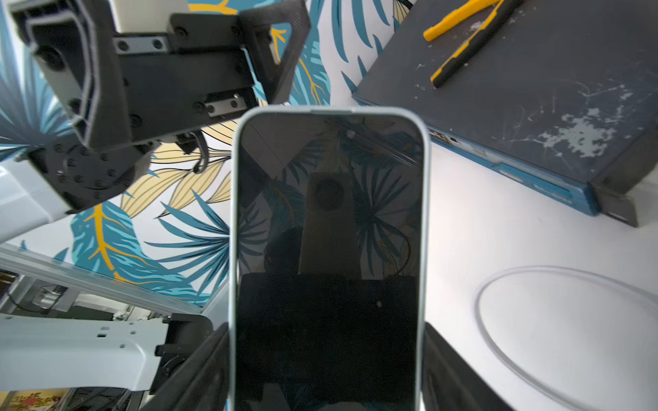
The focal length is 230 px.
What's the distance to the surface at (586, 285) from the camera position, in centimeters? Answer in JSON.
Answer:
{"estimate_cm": 16.3}
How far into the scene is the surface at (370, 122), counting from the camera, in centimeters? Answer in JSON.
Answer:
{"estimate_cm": 8.3}
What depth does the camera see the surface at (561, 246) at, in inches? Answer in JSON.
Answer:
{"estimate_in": 7.2}
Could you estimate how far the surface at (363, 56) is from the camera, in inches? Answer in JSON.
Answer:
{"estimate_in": 20.3}
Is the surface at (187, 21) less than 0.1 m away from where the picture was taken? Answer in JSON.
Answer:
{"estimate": false}
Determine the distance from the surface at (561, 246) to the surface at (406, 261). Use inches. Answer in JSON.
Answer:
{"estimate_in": 7.3}
